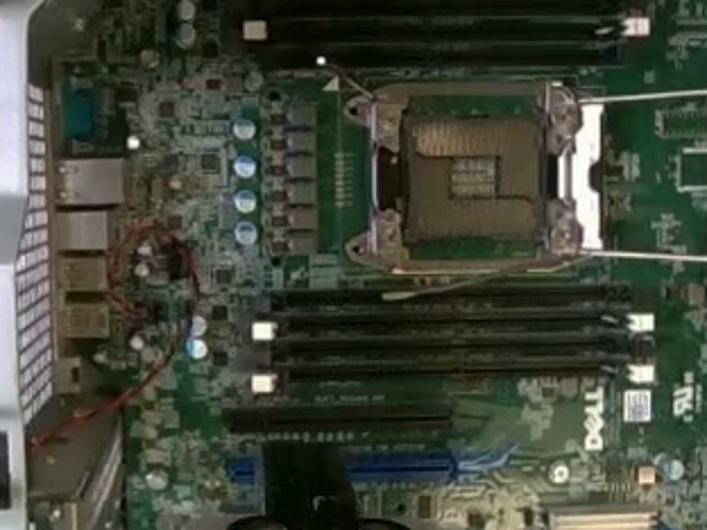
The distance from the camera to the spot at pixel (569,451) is 385 mm.
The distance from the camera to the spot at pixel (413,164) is 361 mm.
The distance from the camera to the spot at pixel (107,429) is 338 mm.
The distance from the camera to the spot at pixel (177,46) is 346 mm.
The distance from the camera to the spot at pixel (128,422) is 358 mm.
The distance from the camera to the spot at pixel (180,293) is 354 mm.
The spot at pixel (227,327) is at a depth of 359 mm.
